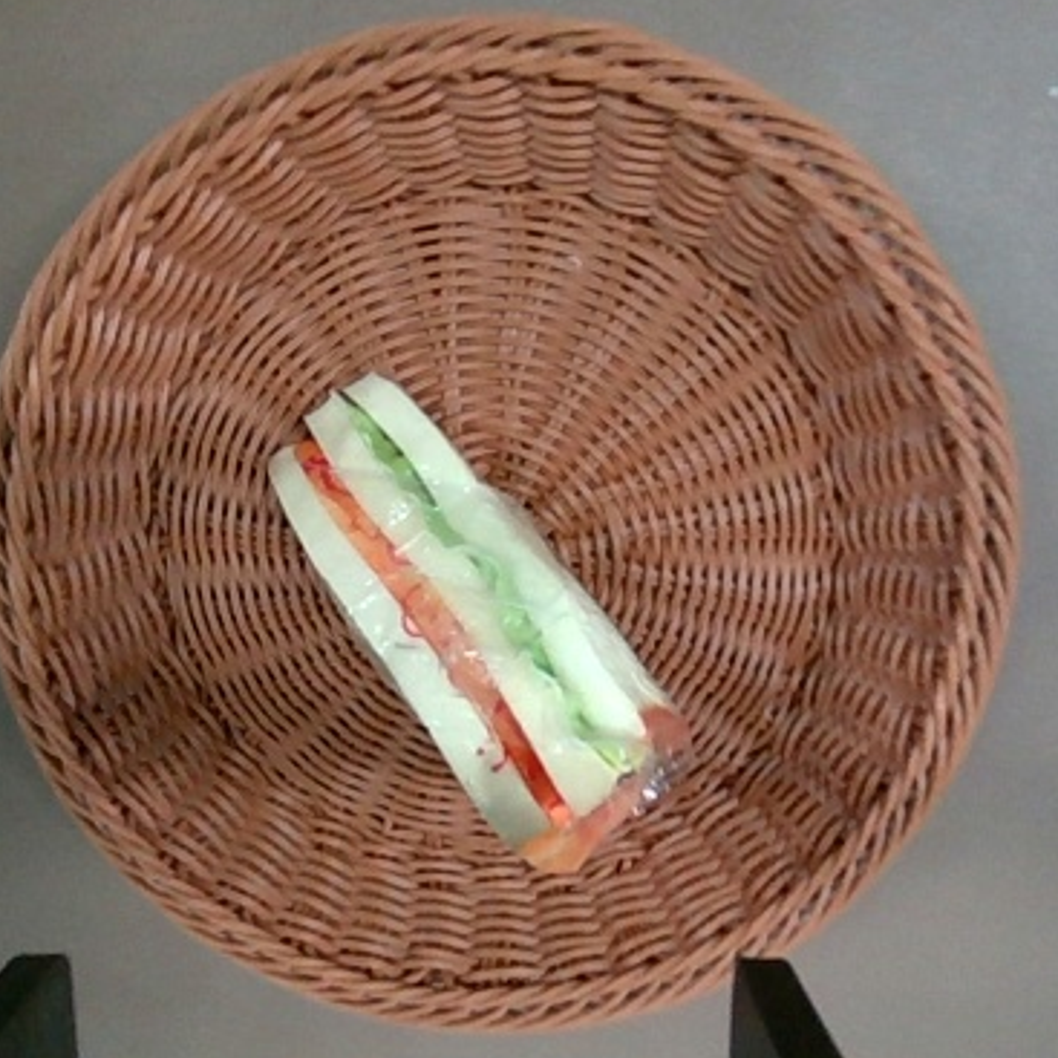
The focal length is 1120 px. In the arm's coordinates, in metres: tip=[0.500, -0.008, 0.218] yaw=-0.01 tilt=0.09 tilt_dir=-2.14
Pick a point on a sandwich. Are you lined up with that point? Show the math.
Sandwich: at (474, 612)
Spot straight below the gripper: (462, 727)
Error right in the picture ≈ 0.002 m
Error up in the picture ≈ 0.024 m
Picture right, in the arm's axes = (cos(yaw), sin(yaw)) = (cos(-0.01), sin(-0.01)) = (1.000, -0.010)
Picture up, in the arm's axes = (-sin(yaw), cos(yaw)) = (0.010, 1.000)
Move = error right × picture right + error up × picture up = 0.002 × (1.000, -0.010) + 0.024 × (0.010, 1.000) = (0.002, 0.024) m
Goal = tip + move = (0.500, -0.008) + (0.002, 0.024) = (0.502, 0.016) m
Distance to move = √(0.002² + 0.024²) = 0.024 m
Lined up (within 0.02 m)? 0.024 ≥ 0.02, so no
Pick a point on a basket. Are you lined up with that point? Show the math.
Basket: at (808, 341)
Spot straight below the gripper: (462, 727)
Error right in the picture ≈ 0.097 m
Error up in the picture ≈ 0.087 m
Picture right, in the arm's axes = (cos(yaw), sin(yaw)) = (cos(-0.01), sin(-0.01)) = (1.000, -0.010)
Picture up, in the arm's axes = (-sin(yaw), cos(yaw)) = (0.010, 1.000)
Move = error right × picture right + error up × picture up = 0.097 × (1.000, -0.010) + 0.087 × (0.010, 1.000) = (0.098, 0.086) m
Goal = tip + move = (0.500, -0.008) + (0.098, 0.086) = (0.598, 0.078) m
Distance to move = √(0.098² + 0.086²) = 0.130 m
Lined up (within 0.02 m)? 0.130 ≥ 0.02, so no
